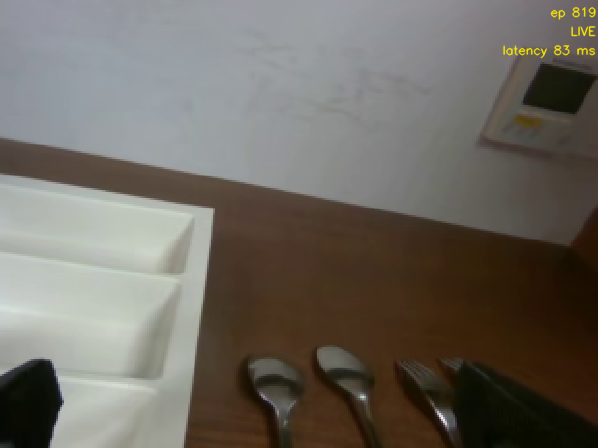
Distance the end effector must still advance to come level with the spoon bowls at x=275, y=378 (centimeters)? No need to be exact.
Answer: About 16 centimetres.
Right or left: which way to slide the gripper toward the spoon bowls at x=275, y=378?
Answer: Right.
